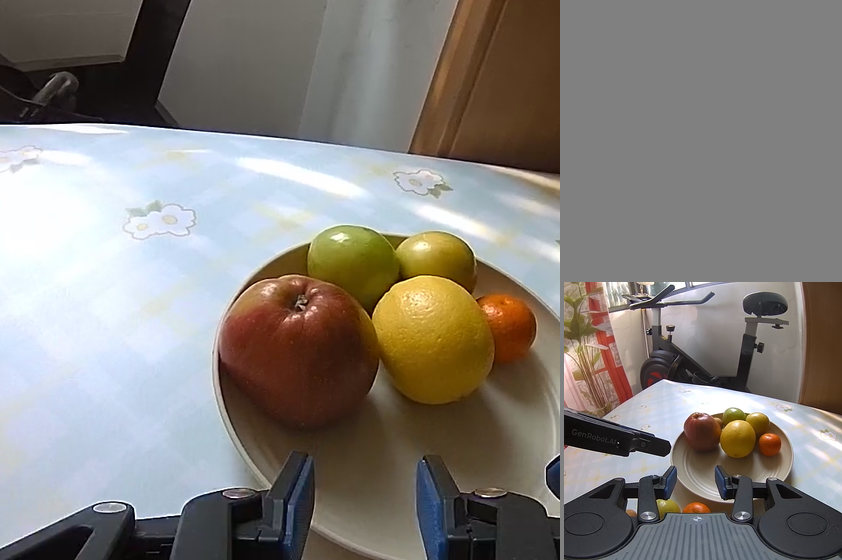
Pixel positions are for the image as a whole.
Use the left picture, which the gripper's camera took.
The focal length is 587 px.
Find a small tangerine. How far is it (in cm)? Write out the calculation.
Pixel: (508, 326)
Endpoints: (501, 294), (521, 358)
Span in pixels = √((521 − 501)² + (358 − 294)²) = 67 px
True span ≈ 3.5 cm
Distance = focal length × true span / span in pixels = 587 × 3.5 / 67 = 30.7 cm
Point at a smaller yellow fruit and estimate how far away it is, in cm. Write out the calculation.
Pixel: (437, 257)
Endpoints: (395, 250), (475, 264)
Span in pixels = √((475 − 395)² + (264 − 250)²) = 81 px
True span ≈ 4.2 cm
Distance = focal length × true span / span in pixels = 587 × 4.2 / 81 = 30.4 cm
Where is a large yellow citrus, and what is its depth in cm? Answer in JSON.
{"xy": [433, 338], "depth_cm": 25.0}
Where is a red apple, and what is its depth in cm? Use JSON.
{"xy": [299, 347], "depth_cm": 22.4}
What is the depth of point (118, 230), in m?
0.32
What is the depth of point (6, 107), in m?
0.46
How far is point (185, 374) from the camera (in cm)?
26.2
